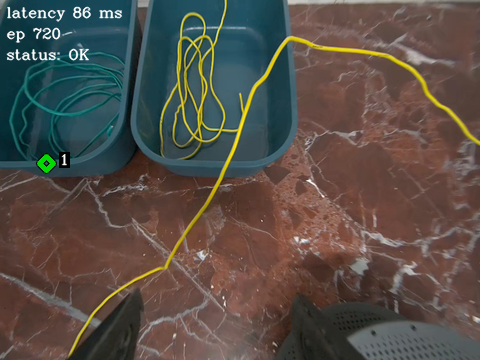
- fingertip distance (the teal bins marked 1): 8.0 inches
